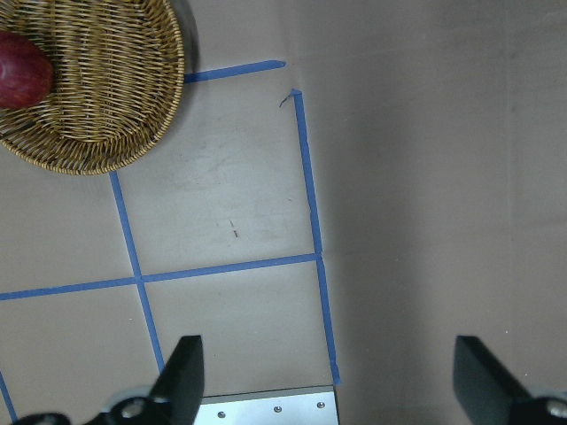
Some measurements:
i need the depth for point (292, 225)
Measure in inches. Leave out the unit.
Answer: 20.6
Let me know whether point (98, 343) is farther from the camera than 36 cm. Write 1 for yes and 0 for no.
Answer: 1
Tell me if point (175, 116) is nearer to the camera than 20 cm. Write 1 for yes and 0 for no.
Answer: 0
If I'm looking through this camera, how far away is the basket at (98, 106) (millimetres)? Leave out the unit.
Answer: 484
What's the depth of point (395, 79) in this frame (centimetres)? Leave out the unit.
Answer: 47.2
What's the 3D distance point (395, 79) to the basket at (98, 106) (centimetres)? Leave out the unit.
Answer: 34.6
